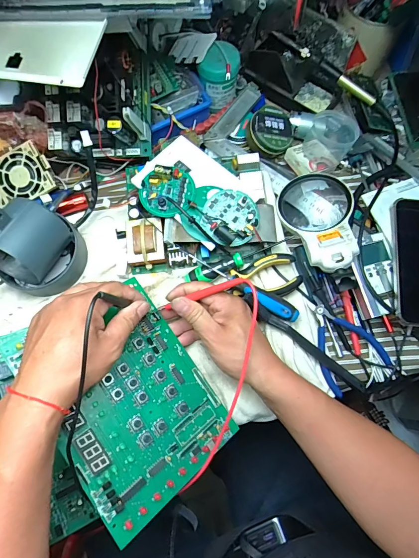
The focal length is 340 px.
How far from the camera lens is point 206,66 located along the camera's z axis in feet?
1.551

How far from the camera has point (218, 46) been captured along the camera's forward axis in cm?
47.4

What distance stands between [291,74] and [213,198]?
0.237m

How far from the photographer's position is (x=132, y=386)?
360mm

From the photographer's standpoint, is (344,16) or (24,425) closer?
(24,425)

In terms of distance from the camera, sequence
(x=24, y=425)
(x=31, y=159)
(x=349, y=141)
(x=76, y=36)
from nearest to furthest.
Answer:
(x=24, y=425) → (x=76, y=36) → (x=31, y=159) → (x=349, y=141)

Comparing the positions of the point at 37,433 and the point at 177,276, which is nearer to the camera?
the point at 37,433

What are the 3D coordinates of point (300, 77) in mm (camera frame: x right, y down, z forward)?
(139, -306, 516)

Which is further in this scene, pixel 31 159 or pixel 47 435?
pixel 31 159

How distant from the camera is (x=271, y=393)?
0.356 m

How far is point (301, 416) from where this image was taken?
0.353 m

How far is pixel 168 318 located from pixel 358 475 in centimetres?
25.4

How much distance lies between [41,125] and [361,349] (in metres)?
0.494

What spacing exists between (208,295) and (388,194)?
269 millimetres

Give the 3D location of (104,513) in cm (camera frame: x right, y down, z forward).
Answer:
(-9.5, 21.3, 30.7)

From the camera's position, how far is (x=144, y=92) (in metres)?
0.444

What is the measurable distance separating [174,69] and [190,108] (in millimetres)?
64

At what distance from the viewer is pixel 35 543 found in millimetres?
247

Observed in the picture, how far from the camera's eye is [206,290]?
37.7cm

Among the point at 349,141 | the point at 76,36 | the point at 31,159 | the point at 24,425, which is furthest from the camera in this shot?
the point at 349,141

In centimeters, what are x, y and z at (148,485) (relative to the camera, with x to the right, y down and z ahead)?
(-6.0, 20.1, 33.1)

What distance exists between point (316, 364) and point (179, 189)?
0.912ft

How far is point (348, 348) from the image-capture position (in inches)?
17.15
